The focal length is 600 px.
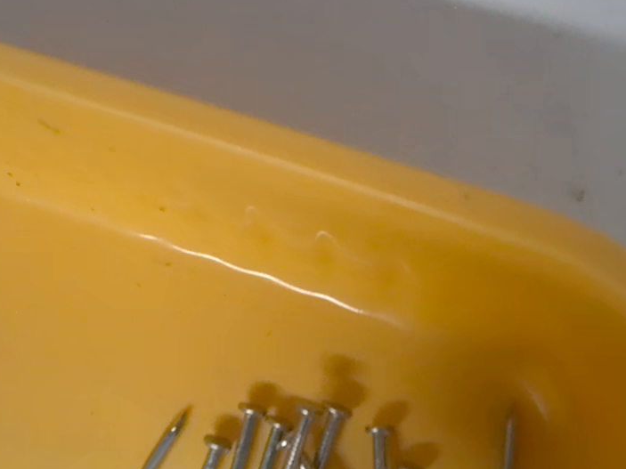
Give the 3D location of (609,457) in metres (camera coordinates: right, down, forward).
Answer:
(0.064, 0.045, 0.123)

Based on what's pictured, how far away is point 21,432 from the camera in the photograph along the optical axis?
0.153 meters

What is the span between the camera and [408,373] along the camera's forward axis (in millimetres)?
141

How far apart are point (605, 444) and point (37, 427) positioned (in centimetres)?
13.5

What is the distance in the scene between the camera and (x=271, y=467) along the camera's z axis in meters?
0.141

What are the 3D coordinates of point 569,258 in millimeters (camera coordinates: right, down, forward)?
(36, 3, 81)

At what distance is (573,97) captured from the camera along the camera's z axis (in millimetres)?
152

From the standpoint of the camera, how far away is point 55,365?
0.155m

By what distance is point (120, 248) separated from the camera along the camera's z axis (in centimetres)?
15.7

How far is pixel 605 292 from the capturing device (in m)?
0.082

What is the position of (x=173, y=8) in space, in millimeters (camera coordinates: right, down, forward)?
(-38, -58, 173)

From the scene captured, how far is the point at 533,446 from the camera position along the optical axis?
13.4 centimetres

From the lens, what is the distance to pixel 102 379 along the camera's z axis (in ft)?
0.499

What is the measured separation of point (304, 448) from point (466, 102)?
9.1 cm
